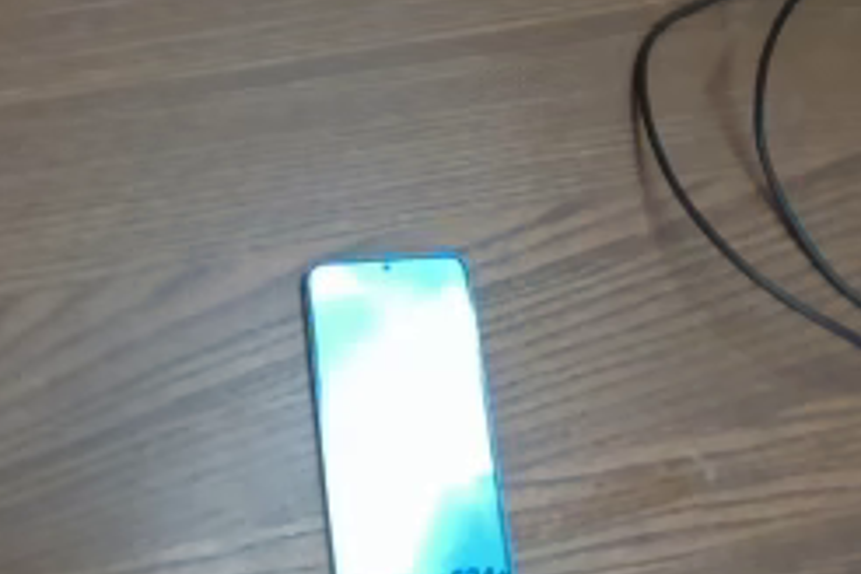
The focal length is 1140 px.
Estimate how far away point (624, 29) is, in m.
0.583
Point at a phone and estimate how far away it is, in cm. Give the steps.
Location: (407, 446)
Opposite edges: (319, 449), (489, 430)
Size in the image = sqrt((489 - 319)^2 + (449 - 430)^2) = 171 px
Real size: about 7.6 cm
Distance from the camera = focal length * real size / size in the image = 1140 * 7.6 / 171 = 50.7 cm
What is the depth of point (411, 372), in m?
0.503
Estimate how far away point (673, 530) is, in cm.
51.0
